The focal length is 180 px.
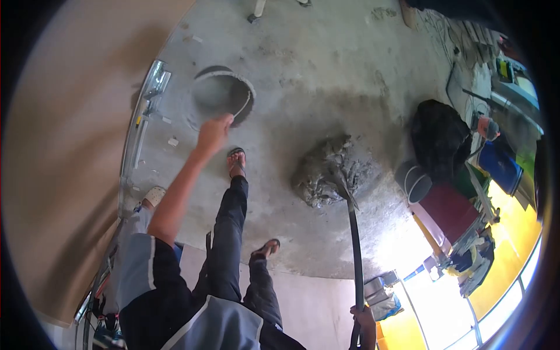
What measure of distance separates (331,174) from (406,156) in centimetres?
65.3

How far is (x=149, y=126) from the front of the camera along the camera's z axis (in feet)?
2.457

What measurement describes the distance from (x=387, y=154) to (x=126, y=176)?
5.633 ft

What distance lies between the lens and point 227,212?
681 mm

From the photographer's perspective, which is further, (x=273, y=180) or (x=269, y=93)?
(x=273, y=180)

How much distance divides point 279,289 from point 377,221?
1158 mm

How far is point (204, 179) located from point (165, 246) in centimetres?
83.7

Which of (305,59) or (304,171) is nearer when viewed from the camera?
(305,59)

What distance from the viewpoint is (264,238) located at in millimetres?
1321

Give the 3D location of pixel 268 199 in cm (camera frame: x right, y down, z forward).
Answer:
(-3.8, 11.6, 111.5)

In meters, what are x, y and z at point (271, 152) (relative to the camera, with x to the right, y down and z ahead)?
(-0.011, -0.153, 0.953)

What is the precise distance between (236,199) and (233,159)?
0.231 metres

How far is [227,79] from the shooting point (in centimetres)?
62.2

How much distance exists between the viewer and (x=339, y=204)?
120.9 cm

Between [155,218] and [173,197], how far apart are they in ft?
0.211

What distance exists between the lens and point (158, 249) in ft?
0.753

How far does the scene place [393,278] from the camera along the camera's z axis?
6.882 feet

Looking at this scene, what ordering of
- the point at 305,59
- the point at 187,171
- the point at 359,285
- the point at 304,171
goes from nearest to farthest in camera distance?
the point at 187,171
the point at 359,285
the point at 305,59
the point at 304,171

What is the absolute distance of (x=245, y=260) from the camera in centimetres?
142.8

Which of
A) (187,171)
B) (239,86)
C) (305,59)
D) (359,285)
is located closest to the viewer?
(187,171)

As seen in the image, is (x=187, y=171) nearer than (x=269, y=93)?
Yes

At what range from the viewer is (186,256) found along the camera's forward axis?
115.7 cm

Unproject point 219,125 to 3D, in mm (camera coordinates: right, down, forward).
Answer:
(-140, -142, 434)
